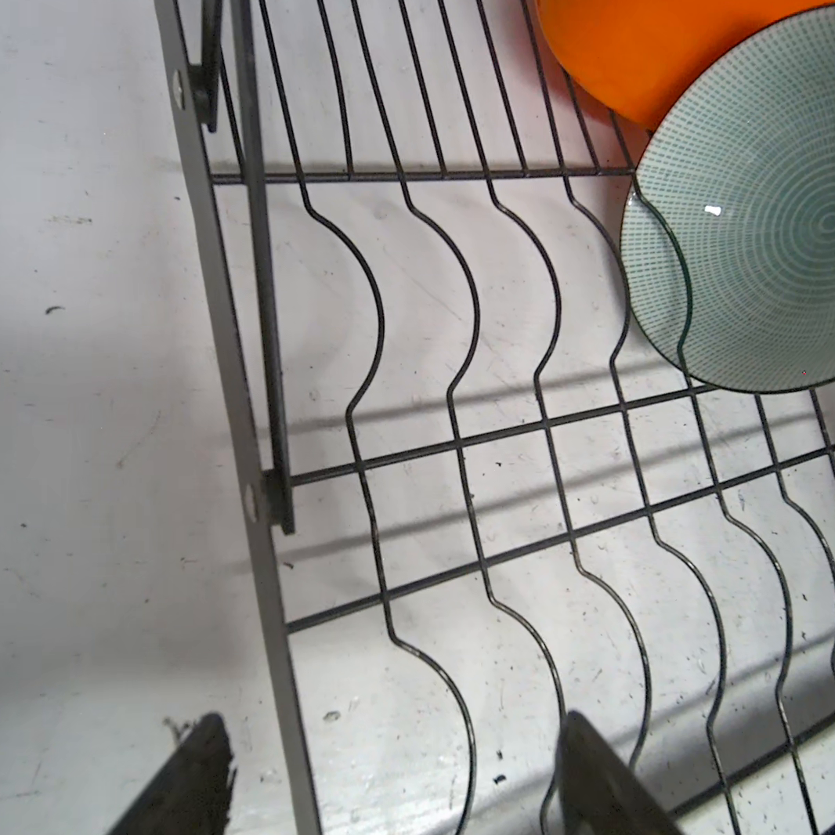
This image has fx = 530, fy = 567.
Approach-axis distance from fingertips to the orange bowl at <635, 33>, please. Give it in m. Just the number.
0.176
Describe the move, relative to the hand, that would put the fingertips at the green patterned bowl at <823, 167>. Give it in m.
right by 0.151, up by 0.083, forward by 0.137
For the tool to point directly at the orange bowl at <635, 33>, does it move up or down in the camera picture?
up
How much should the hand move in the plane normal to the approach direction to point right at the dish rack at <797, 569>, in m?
right by 0.178, down by 0.063
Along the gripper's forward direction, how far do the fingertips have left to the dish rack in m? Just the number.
0.116
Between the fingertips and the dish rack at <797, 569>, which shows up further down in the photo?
the fingertips
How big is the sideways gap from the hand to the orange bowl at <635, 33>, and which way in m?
right by 0.094
